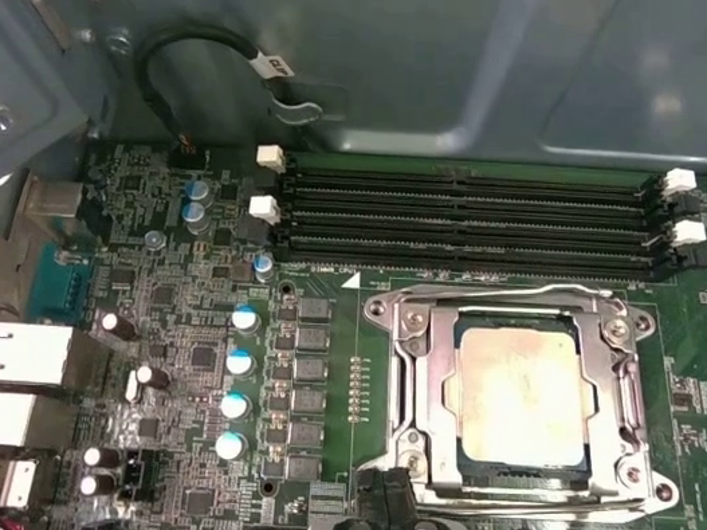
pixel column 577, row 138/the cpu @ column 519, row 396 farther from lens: Pixel column 577, row 138
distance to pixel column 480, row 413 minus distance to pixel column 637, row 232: -3.0 cm
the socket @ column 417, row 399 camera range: 17.0 cm
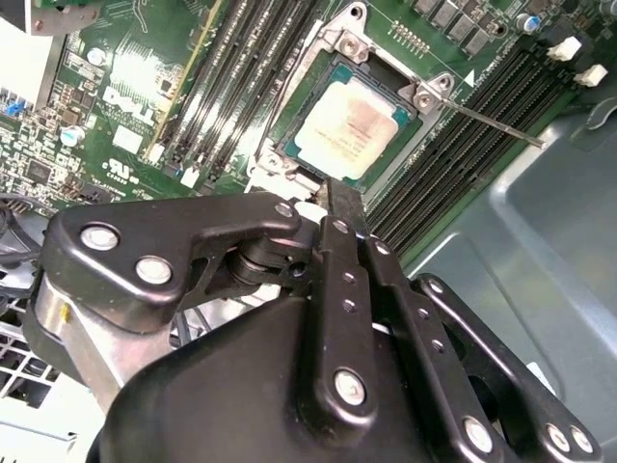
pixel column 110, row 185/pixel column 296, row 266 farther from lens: Pixel column 110, row 185
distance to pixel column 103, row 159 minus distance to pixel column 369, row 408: 15.0 cm
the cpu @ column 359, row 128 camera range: 19.5 cm
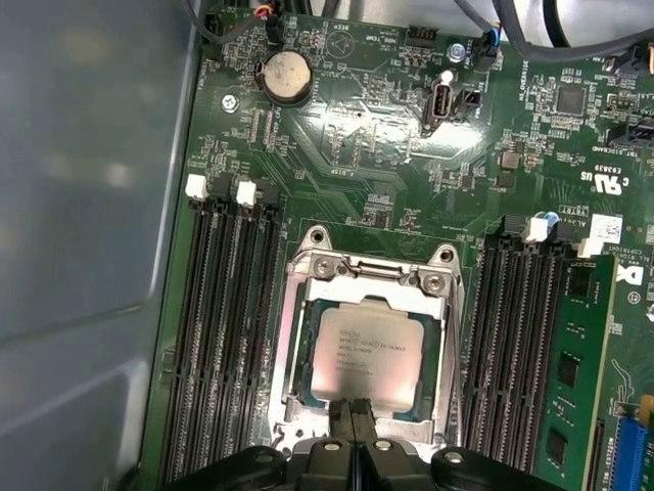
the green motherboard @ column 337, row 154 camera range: 17.6 cm
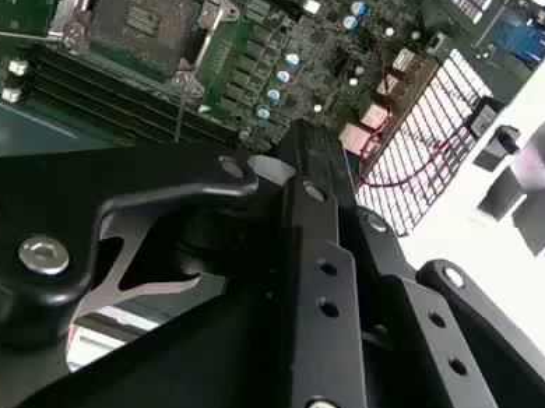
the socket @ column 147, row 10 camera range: 33.0 cm
